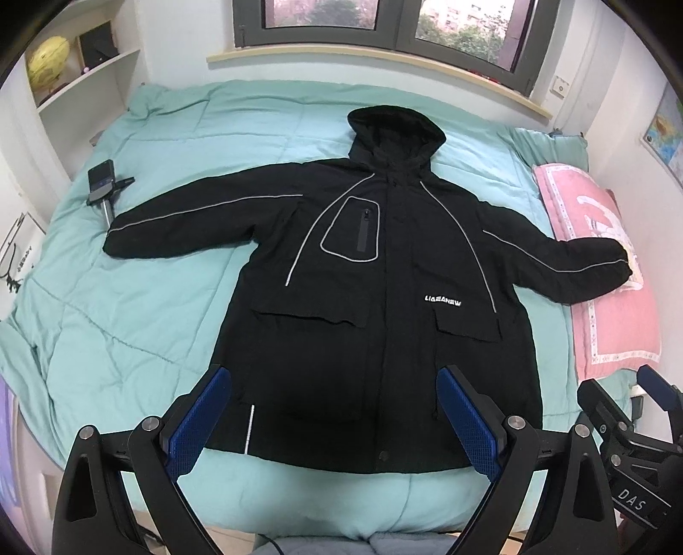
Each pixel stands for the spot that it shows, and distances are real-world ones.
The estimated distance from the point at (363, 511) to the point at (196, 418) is 0.328 meters.
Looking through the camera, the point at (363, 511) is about 0.265 meters away.
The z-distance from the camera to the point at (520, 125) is 0.721 meters.
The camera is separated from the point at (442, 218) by 0.535 meters.
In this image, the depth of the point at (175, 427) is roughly 0.066 meters.
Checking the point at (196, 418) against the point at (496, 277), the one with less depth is the point at (196, 418).
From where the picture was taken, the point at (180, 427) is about 0.067 meters away.
